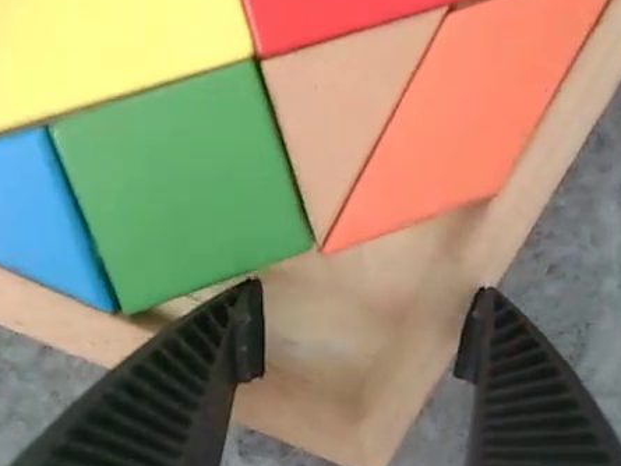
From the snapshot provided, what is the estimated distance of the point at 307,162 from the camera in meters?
0.11

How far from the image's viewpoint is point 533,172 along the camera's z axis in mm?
119

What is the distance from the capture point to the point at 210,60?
106 millimetres

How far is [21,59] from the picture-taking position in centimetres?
10.3

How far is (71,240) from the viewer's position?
11.2 cm

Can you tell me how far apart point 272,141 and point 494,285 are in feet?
0.17

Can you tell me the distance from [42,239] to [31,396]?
0.04 metres

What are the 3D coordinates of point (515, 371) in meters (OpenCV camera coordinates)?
(0.033, 0.022, 0.101)

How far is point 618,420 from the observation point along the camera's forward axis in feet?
0.48

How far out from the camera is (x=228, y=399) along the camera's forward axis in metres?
0.11

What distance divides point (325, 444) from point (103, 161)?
0.228 feet

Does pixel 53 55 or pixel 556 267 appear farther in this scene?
pixel 556 267

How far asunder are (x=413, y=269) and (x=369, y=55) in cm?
4.4

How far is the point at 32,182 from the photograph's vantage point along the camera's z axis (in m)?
0.11

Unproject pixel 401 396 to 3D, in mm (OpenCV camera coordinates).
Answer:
(18, 33, 127)

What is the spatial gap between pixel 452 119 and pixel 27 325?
0.279ft

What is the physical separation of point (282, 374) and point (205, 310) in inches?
0.96

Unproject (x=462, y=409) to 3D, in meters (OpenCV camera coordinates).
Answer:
(0.034, 0.039, 0.142)

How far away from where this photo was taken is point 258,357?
11.8 centimetres

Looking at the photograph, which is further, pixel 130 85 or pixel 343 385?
pixel 343 385

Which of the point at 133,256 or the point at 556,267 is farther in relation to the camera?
the point at 556,267
